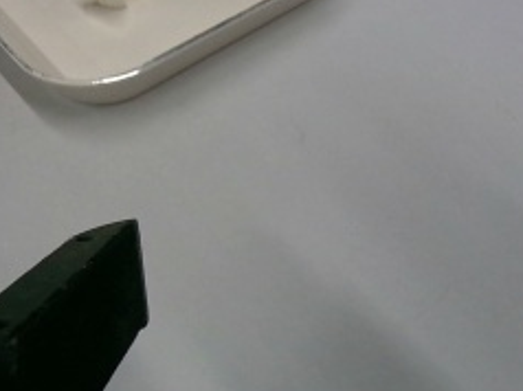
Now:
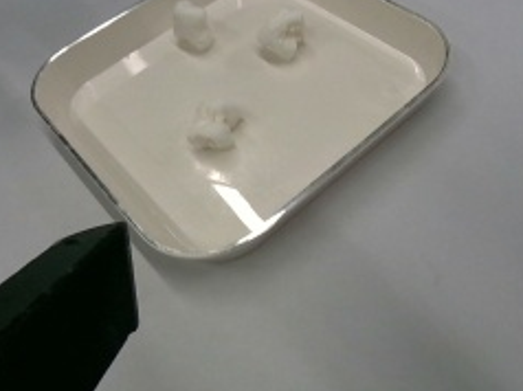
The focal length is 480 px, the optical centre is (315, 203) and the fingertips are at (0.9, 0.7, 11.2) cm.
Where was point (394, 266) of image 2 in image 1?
[265, 124]
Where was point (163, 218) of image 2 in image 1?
[40, 56]
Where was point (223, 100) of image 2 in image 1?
out of view
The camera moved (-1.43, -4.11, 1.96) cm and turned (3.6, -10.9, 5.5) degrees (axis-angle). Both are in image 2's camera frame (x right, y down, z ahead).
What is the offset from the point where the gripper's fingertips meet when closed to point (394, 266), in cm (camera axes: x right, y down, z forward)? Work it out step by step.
In image 1: (265, 124)
Lens distortion: small
With the camera's turn undone = (265, 124) rotated by (-3.6, 10.9, -5.5) degrees = (351, 156)
Shift in y = 156 - 266 = -110 px
Pixels from centre = 156 - 203 = -47 px
Depth = (focal length * move down - pixels from centre * move ahead) / shift = (480 * (-4.11) - (-47) * 1.96) / (-110) = (-1972.8 - (-92.12)) / (-110) = -1880.68 / (-110) = 17.1 cm
Right of the camera = (x - centre x) * depth / focal length = (394 - 315) * 17.1 / 480 = 2.8 cm
Down from the camera = (y - centre y) * depth / focal length = (266 - 203) * 17.1 / 480 = 2.2 cm
Offset = (right, down, depth) - fingertips = (2.8, 2.2, 17.1) - (0.9, 0.7, 11.2) = (1.9, 1.5, 5.9) cm
If I closed now, would that point be between the fingertips? no
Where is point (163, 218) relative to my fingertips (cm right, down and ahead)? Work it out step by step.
In image 1: (40, 56)
Lens distortion: small
With the camera's turn undone = (40, 56) rotated by (-3.6, 10.9, -5.5) degrees = (144, 119)
Shift in y = 119 - 218 = -99 px
Pixels from centre = 119 - 203 = -84 px
Depth = (focal length * move down - pixels from centre * move ahead) / shift = (480 * (-4.11) - (-84) * 1.96) / (-99) = (-1972.8 - (-164.64)) / (-99) = -1808.16 / (-99) = 18.3 cm
Right of the camera = (x - centre x) * depth / focal length = (163 - 315) * 18.3 / 480 = -5.8 cm
Down from the camera = (y - centre y) * depth / focal length = (218 - 203) * 18.3 / 480 = 0.6 cm
Offset = (right, down, depth) - fingertips = (-5.8, 0.6, 18.3) - (0.9, 0.7, 11.2) = (-6.7, -0.1, 7.1) cm
If I closed now, would that point be between the fingertips? no
